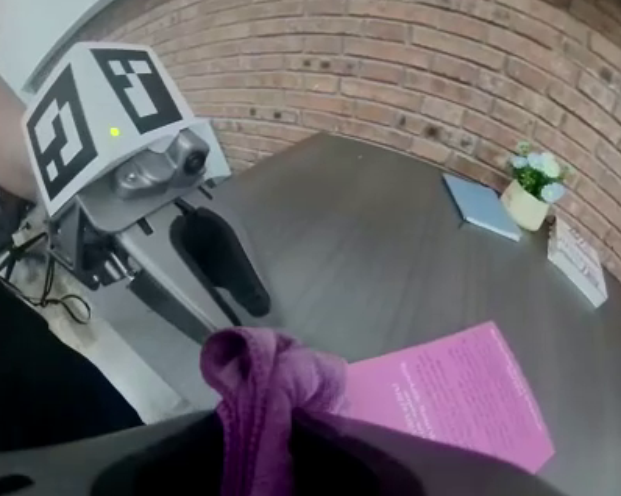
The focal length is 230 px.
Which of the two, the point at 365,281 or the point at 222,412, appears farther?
the point at 365,281

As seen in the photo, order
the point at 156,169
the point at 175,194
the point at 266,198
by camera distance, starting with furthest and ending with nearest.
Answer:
the point at 266,198, the point at 175,194, the point at 156,169

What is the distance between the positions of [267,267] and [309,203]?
0.579ft

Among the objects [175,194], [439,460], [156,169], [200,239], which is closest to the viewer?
[439,460]

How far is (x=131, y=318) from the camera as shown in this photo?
0.698ft

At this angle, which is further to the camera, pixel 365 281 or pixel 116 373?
pixel 116 373

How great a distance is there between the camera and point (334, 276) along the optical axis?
0.306m

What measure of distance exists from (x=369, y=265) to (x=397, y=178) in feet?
1.085

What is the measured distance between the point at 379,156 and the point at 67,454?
76.1 centimetres

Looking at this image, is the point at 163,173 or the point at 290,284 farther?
the point at 290,284

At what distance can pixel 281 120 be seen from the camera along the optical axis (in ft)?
2.739

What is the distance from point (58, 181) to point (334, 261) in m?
0.300

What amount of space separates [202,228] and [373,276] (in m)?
0.230

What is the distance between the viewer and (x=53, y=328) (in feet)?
2.611

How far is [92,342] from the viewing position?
0.808 m

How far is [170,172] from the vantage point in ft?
0.407

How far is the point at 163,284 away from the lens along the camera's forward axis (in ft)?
0.353

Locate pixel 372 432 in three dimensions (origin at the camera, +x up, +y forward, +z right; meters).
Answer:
(-0.058, 0.063, 0.023)

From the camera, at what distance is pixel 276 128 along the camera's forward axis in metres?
0.860

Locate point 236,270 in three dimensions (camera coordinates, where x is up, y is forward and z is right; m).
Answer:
(-0.017, 0.174, -0.057)

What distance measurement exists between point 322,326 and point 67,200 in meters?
0.242

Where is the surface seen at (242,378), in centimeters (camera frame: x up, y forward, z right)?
(-5.6, 8.7, -2.8)

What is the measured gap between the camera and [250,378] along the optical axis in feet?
0.280
